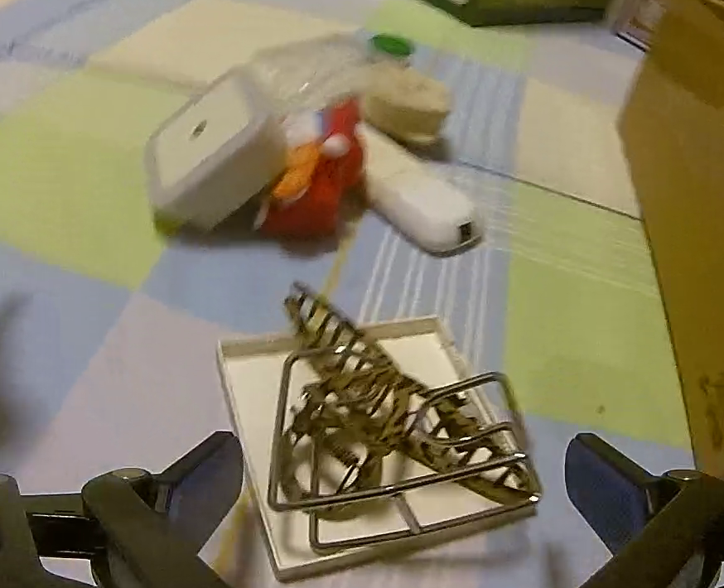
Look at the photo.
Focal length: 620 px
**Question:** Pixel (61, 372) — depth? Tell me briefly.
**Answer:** Somewhere near 19.8 centimeters.

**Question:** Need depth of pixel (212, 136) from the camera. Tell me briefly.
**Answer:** Pixel (212, 136) sits about 24.7 centimeters away.

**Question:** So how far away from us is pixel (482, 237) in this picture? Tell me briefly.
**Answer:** 30.4 centimeters, roughly.

